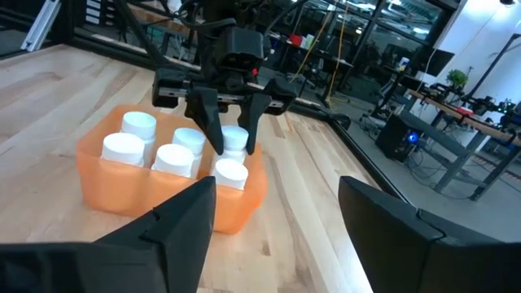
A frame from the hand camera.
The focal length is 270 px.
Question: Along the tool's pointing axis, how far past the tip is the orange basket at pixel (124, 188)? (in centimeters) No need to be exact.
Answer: 12 centimeters more.

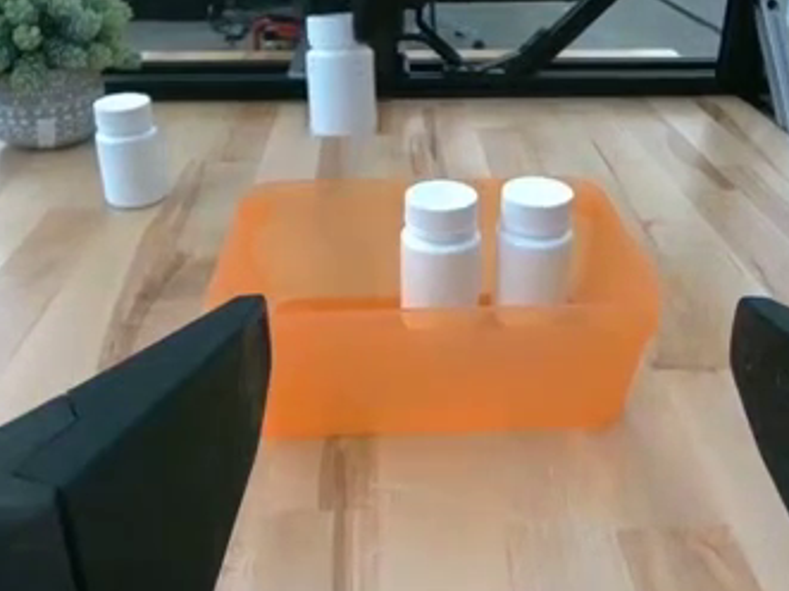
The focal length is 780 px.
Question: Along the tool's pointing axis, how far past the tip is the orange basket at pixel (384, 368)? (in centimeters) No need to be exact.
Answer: 19 centimeters more.

